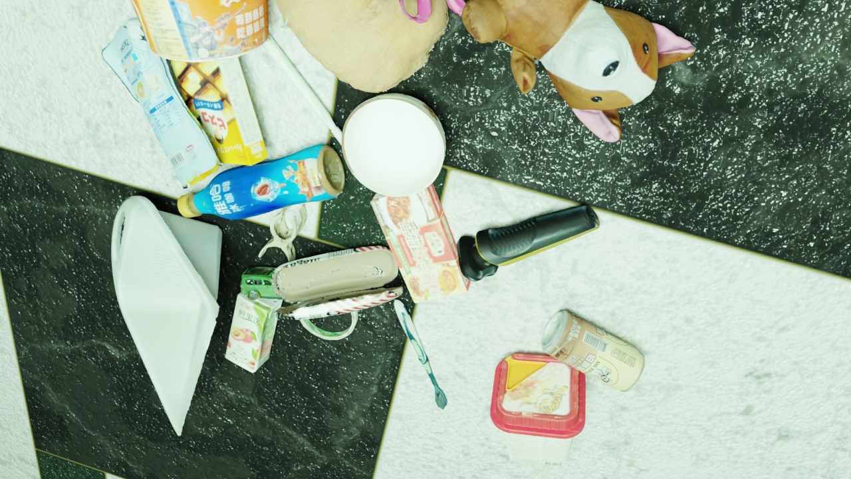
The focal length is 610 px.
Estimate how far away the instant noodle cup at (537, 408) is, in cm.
79.8
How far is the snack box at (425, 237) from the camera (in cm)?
75.4
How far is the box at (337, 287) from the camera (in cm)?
77.3
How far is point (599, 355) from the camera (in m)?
0.728
